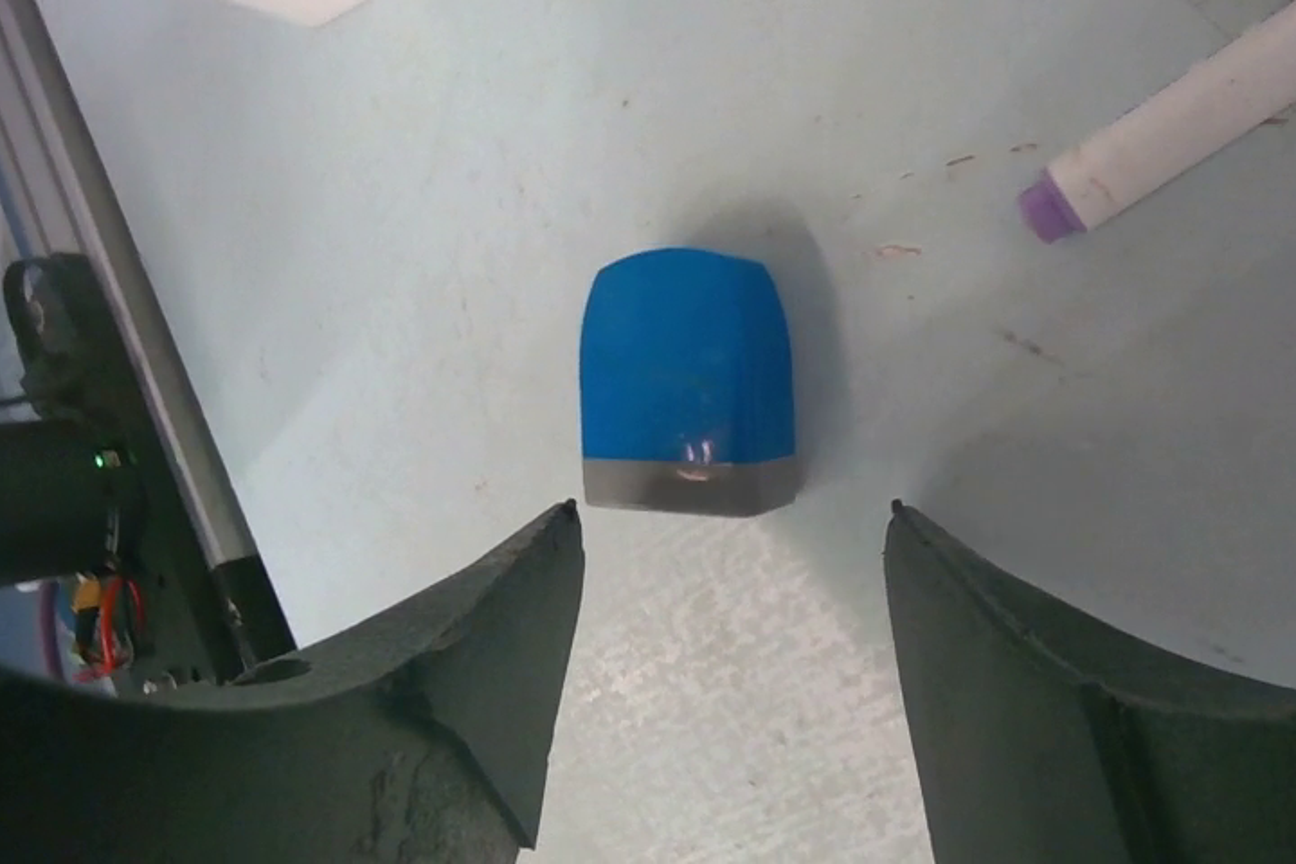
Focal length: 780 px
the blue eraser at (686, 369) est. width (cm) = 4.5
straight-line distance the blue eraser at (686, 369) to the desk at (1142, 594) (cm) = 9.0
